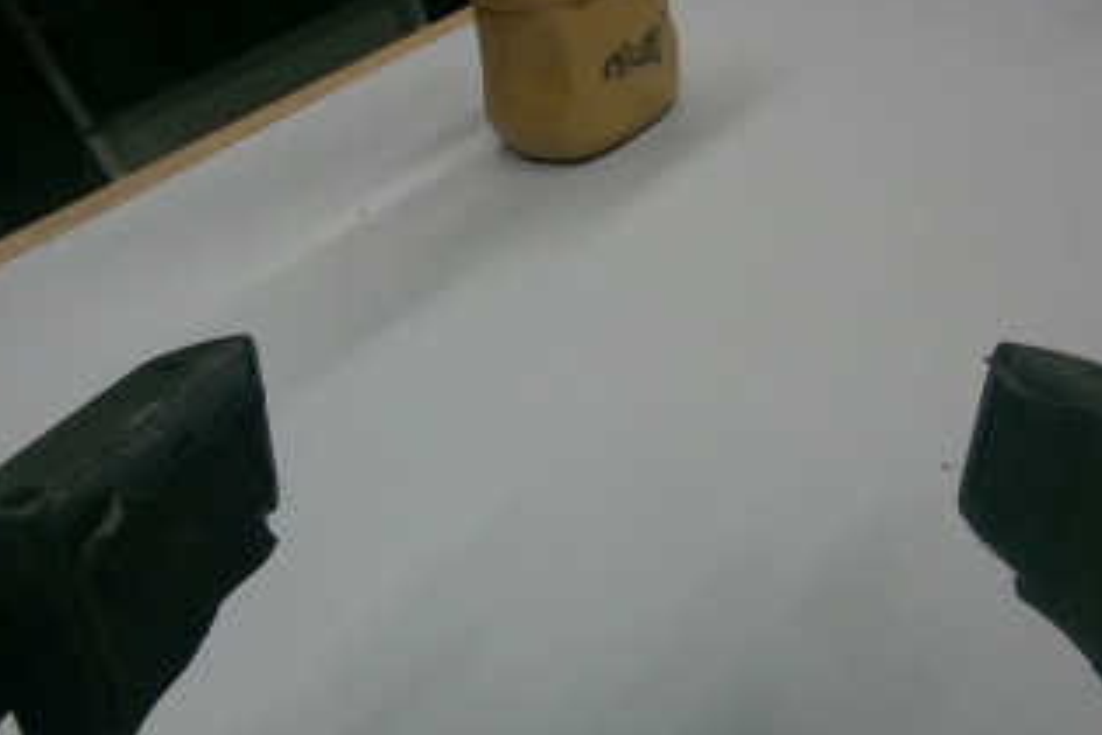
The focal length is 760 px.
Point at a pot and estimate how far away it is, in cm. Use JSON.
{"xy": [575, 64], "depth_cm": 28.2}
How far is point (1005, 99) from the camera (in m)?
0.278
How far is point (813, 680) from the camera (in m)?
0.140
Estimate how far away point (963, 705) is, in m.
0.131
